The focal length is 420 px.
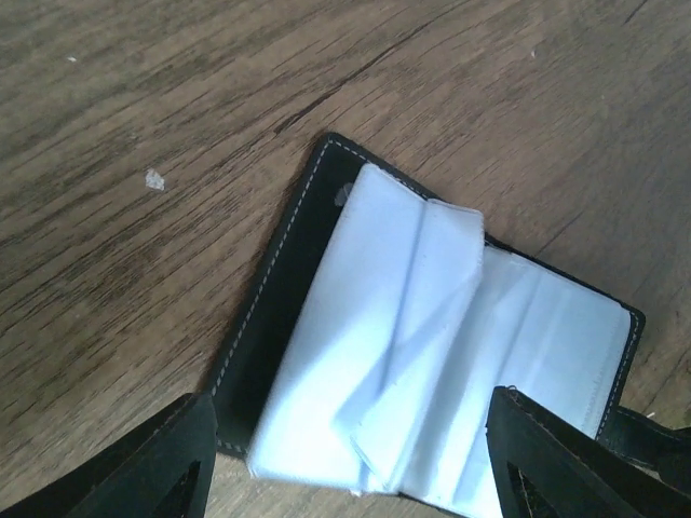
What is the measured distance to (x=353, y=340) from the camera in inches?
4.62

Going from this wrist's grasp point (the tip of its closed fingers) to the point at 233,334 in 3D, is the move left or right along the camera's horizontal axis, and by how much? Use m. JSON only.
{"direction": "left", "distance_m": 0.036}

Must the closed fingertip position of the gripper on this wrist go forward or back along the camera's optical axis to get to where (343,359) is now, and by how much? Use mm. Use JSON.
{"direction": "forward", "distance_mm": 21}

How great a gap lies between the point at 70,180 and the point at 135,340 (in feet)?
0.151

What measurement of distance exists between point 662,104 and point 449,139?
14.6 centimetres

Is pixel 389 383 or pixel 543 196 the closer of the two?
pixel 389 383

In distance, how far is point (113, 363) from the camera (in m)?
0.116

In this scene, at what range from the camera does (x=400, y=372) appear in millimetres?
123

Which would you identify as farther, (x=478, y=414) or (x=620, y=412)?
(x=620, y=412)

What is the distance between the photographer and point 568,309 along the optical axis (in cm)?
15.8

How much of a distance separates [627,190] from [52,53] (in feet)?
0.792

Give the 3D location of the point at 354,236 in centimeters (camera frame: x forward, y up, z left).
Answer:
(12.0, 0.7, -0.1)

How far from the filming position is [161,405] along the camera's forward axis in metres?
0.121

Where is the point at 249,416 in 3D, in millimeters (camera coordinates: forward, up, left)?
(129, -47, 30)

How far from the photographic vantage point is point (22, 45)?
0.345ft

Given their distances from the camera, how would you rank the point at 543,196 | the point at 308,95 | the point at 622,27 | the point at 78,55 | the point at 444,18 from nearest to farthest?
1. the point at 78,55
2. the point at 308,95
3. the point at 444,18
4. the point at 543,196
5. the point at 622,27

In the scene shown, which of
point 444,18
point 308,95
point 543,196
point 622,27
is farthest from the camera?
point 622,27

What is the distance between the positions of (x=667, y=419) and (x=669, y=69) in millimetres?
191

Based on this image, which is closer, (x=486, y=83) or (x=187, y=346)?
(x=187, y=346)

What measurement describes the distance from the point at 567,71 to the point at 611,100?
33mm

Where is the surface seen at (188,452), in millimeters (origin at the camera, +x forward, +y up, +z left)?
(80, -36, 31)

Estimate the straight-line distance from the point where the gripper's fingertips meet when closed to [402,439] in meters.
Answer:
0.038

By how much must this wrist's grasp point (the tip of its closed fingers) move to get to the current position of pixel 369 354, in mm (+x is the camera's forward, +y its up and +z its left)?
(24, 9, -5)

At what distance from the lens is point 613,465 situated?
0.059 m

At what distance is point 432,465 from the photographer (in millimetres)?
144

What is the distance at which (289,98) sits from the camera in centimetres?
13.5

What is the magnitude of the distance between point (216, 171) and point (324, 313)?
2.12 inches
